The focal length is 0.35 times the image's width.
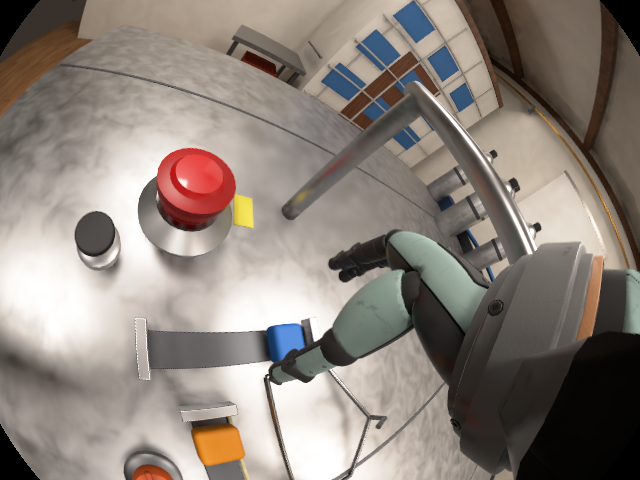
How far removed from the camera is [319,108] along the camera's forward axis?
0.95m

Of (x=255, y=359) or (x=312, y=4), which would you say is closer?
(x=255, y=359)

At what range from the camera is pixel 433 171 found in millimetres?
2734

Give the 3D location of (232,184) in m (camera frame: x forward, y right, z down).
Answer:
(0.304, -0.129, -0.082)

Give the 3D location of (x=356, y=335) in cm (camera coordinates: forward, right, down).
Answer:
(7.6, 1.3, 3.5)

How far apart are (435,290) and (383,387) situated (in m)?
0.51

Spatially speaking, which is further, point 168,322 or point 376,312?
point 168,322

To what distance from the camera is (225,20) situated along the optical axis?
1.43 m

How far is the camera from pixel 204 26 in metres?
1.41

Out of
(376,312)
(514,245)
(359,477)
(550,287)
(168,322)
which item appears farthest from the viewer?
(359,477)

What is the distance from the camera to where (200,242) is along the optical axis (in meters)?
0.30

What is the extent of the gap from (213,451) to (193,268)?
0.26 meters

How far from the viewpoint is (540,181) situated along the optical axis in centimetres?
158.7

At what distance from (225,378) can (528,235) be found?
1.308ft

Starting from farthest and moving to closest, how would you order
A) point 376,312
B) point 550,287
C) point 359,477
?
point 359,477 → point 376,312 → point 550,287

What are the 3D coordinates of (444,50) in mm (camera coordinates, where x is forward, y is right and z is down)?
(1258, 1123, -1710)

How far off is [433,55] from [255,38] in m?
1.57

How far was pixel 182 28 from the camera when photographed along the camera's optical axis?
1.32 m

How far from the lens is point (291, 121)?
27.52 inches

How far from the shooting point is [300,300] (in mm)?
401

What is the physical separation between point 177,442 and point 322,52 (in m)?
2.36

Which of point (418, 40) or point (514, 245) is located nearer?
point (514, 245)

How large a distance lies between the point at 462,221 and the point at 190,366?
5.149 feet
